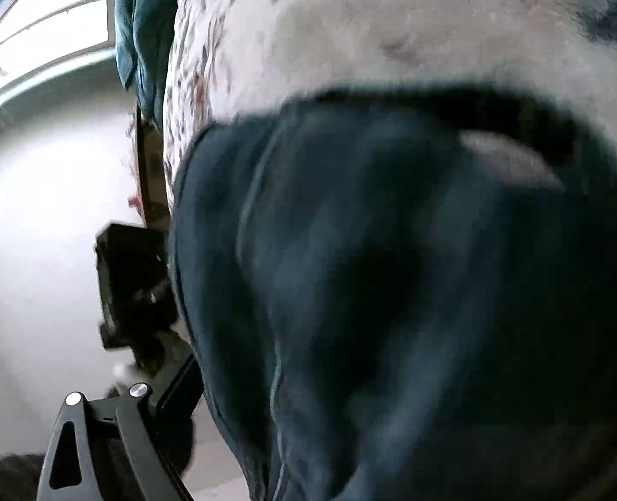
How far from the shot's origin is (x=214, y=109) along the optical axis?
0.671 feet

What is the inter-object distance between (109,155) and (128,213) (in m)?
0.615

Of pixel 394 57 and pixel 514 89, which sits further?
pixel 394 57

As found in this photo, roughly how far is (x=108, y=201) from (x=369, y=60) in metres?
2.447

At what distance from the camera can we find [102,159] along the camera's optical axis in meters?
1.723

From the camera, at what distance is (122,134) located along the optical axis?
178.2 cm

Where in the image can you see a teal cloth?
[143,33]

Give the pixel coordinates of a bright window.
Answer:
[42,24]

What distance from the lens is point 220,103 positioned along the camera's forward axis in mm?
188

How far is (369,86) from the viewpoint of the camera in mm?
64

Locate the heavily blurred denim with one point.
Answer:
[407, 291]

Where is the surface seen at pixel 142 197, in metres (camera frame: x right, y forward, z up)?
(-1.227, 1.640, 0.401)

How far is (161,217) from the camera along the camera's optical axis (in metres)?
1.853

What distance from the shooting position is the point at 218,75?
0.181m

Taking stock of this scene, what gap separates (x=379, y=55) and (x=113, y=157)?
2585 mm

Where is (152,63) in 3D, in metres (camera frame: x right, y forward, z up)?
(-0.628, 0.710, 0.749)

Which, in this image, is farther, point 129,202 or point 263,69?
point 129,202

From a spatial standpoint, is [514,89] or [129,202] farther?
[129,202]

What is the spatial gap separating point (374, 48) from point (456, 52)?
0.087ft

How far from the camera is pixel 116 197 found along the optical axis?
1.785m
